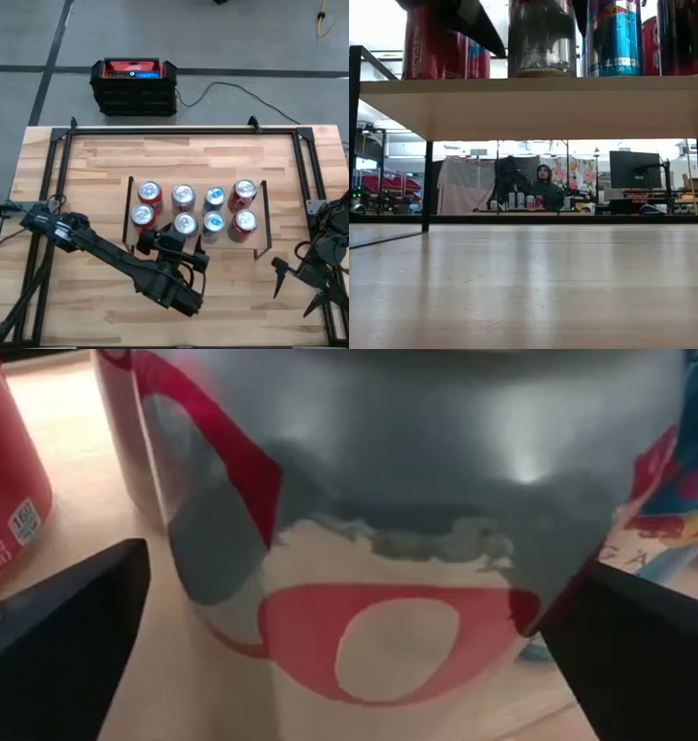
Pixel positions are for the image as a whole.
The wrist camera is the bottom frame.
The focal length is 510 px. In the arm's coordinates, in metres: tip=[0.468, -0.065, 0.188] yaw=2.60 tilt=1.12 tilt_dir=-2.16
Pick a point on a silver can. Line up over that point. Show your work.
Silver can: pixel (414, 437)
Spot straight below the gripper: (310, 657)
Error right in the image ~ -0.003 m
Error up in the image ~ -0.023 m, after correcting for the viewing angle (in raw pixels, the point is above the landing spot)
Image right, in the arm's axes = (cos(yaw), sin(yaw)) = (cos(2.60), sin(2.60)) = (-0.857, 0.516)
Image up, in the arm's axes = (-sin(yaw), cos(yaw)) = (-0.516, -0.857)
Move = error right * image right + error up * image up = -0.003 * (-0.857, 0.516) + (-0.023) * (-0.516, -0.857) = (0.014, 0.018) m
Goal = tip + move = (0.468, -0.065) + (0.014, 0.018) = (0.482, -0.047) m
Length of the move = sqrt(0.014**2 + 0.018**2) = 0.023 m
Lined up before moving (within 0.02 m)? 0.023 >= 0.02, so no
